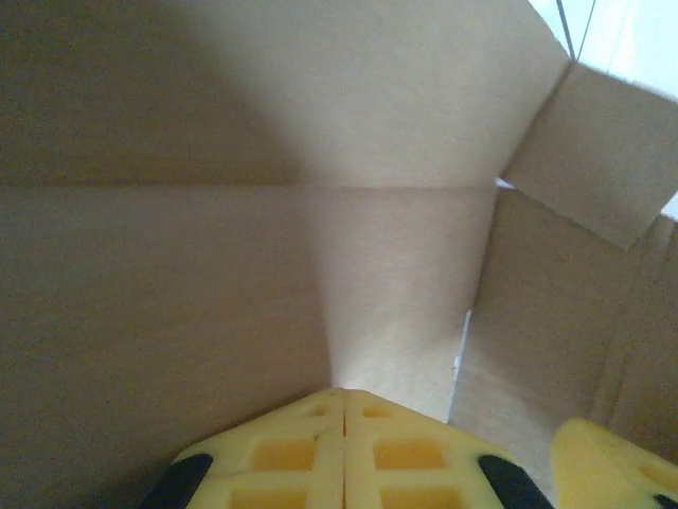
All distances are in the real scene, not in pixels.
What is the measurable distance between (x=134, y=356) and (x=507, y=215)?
0.417 ft

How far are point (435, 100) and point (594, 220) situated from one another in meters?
0.068

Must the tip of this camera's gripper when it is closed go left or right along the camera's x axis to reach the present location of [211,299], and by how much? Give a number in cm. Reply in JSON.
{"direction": "left", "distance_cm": 2.2}

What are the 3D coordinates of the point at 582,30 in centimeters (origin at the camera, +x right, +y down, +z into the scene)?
(12.1, -11.2, 20.5)

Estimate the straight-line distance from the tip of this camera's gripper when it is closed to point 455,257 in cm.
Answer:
6.6

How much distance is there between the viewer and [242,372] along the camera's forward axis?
7.6 centimetres

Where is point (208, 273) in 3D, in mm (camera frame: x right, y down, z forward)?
(-20, 3, 66)

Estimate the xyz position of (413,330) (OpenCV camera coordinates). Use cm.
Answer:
(2.3, 2.2, 12.6)

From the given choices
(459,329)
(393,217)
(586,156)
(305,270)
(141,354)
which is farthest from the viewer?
(459,329)

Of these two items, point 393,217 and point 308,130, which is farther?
point 393,217

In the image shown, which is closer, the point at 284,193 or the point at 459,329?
the point at 284,193

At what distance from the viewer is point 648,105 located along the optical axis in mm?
116

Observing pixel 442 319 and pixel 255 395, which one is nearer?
pixel 255 395

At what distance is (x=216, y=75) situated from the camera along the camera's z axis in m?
0.058

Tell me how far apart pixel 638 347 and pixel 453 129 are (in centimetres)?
8.0

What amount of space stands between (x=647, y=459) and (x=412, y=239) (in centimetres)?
7.0

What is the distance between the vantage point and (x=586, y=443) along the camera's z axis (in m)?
0.096

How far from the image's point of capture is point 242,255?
0.070 metres

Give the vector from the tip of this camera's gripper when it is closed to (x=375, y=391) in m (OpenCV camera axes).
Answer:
(0.009, 0.003, 0.023)

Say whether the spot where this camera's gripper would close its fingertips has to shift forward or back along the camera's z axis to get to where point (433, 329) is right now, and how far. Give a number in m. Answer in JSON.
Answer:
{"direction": "forward", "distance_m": 0.043}

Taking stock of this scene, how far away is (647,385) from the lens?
0.372 feet

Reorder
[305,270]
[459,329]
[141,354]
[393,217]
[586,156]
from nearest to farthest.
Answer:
[141,354] → [305,270] → [393,217] → [586,156] → [459,329]

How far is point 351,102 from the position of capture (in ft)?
0.252

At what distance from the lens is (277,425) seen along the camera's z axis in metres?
0.074

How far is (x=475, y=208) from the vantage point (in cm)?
13.7
